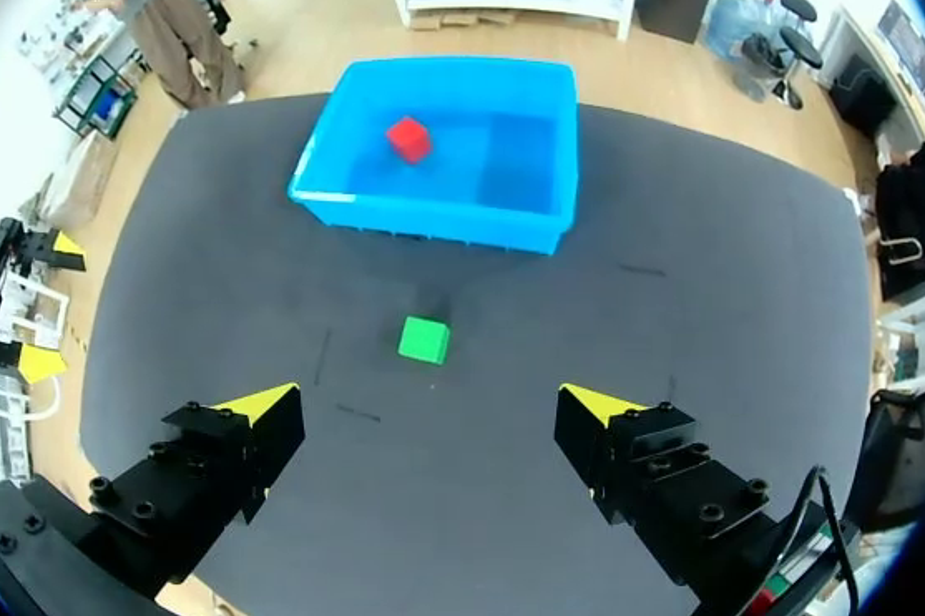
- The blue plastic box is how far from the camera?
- about 281 millimeters
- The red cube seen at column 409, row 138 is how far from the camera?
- about 314 millimeters
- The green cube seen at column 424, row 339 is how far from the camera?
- about 258 millimeters
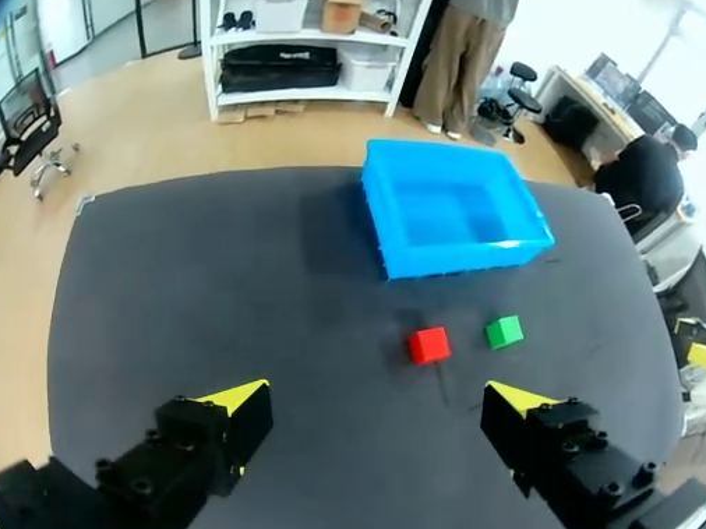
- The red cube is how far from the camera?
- about 280 millimeters
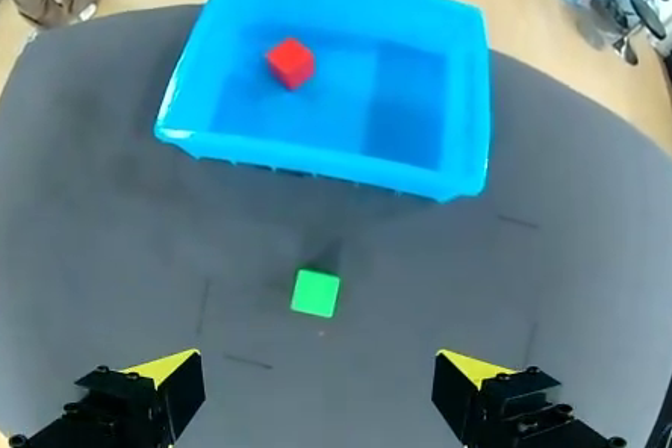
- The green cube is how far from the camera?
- about 225 millimeters
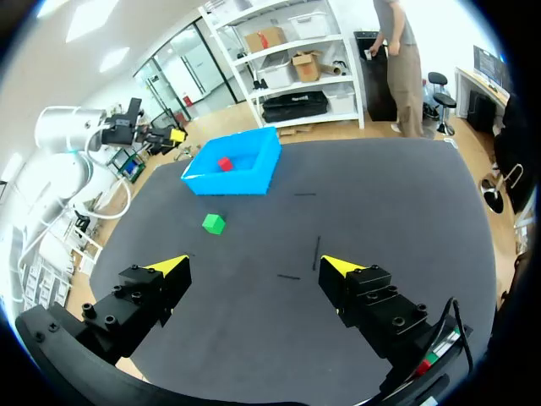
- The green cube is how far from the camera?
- about 350 millimeters
